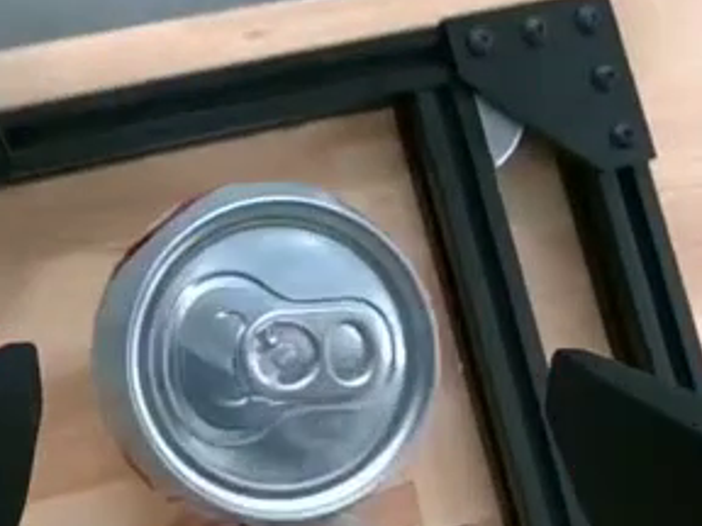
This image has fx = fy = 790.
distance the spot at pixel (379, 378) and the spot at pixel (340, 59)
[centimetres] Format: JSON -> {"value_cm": 14.2}
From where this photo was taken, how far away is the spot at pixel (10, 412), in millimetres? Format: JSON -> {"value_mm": 87}
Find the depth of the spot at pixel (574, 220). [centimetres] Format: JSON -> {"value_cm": 29.2}
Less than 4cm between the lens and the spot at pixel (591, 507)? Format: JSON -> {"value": false}
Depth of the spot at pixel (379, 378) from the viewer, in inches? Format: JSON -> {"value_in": 5.7}
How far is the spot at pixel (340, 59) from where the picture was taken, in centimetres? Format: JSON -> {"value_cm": 25.7}
